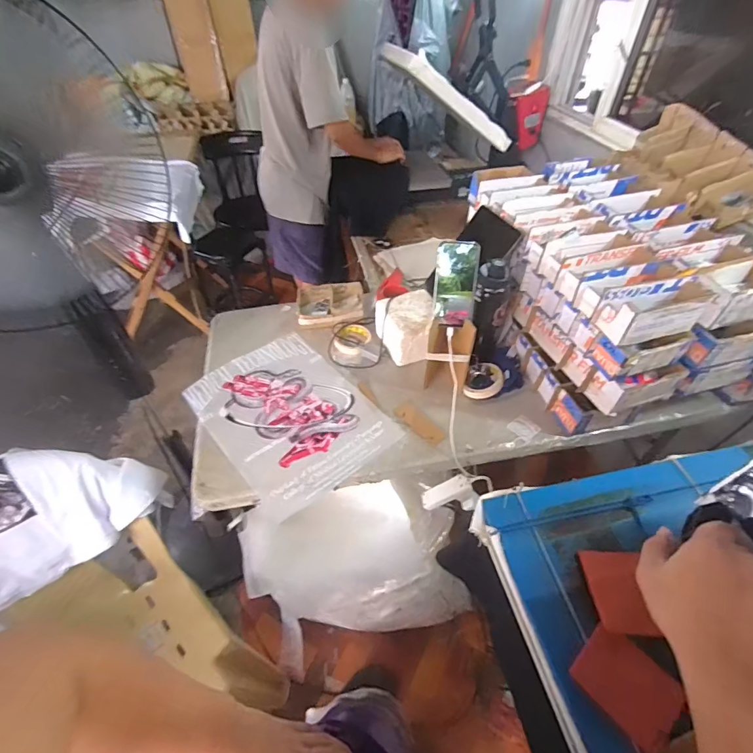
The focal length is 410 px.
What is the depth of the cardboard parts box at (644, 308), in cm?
72.6
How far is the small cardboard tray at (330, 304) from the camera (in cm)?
115.3
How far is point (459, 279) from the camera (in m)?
0.841
